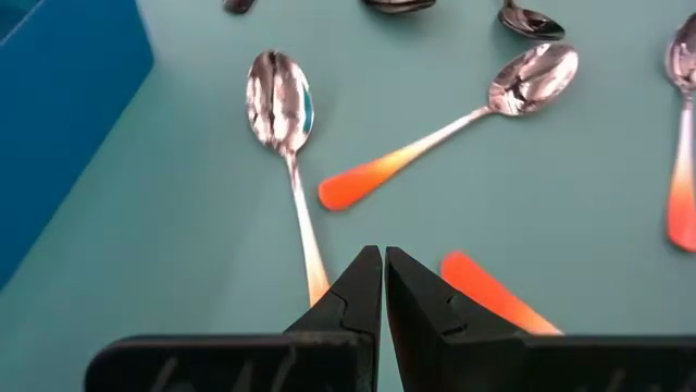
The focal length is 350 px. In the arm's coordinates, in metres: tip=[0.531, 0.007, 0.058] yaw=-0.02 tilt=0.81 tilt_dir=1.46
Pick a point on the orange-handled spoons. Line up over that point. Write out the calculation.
Orange-handled spoons: pixel (285, 120)
Where the gripper would land: (363, 295)
Error right in the picture ≈ -0.039 m
Error up in the picture ≈ 0.079 m
Picture right, in the arm's axes = (cos(yaw), sin(yaw)) = (cos(-0.02), sin(-0.02)) = (1.000, -0.020)
Picture up, in the arm's axes = (-sin(yaw), cos(yaw)) = (0.020, 1.000)
Move = error right × picture right + error up × picture up = -0.039 × (1.000, -0.020) + 0.079 × (0.020, 1.000) = (-0.037, 0.080) m
New position = tip + move = (0.531, 0.007) + (-0.037, 0.080) = (0.494, 0.087) m
Distance to move = √((-0.037)² + 0.080²) = 0.088 m
Lined up before the move (within 0.02 m)? 0.088 ≥ 0.02, so no
